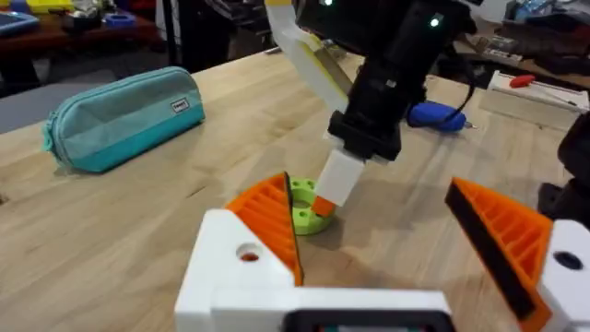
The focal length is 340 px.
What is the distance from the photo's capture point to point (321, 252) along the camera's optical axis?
0.370 meters

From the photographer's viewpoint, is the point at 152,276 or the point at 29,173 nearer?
the point at 152,276

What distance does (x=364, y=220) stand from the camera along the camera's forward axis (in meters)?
0.417

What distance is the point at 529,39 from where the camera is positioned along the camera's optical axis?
157.5cm

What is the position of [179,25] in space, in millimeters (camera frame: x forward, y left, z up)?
(2090, 704, 897)

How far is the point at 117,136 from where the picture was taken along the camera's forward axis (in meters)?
0.453

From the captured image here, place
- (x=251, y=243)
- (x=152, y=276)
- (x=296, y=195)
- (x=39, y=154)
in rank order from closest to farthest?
1. (x=251, y=243)
2. (x=152, y=276)
3. (x=296, y=195)
4. (x=39, y=154)

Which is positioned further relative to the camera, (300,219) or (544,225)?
(300,219)

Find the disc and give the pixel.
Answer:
[306, 206]

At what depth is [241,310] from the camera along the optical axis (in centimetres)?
8.6

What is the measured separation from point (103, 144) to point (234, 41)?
6.988ft

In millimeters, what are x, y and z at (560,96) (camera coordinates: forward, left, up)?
(719, -576, 157)

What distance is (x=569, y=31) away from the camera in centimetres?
159.2

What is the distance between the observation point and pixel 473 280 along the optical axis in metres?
0.355

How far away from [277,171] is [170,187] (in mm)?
146

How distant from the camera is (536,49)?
150.4 cm

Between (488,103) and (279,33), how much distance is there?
2.105 feet

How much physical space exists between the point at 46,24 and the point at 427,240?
1.492 metres
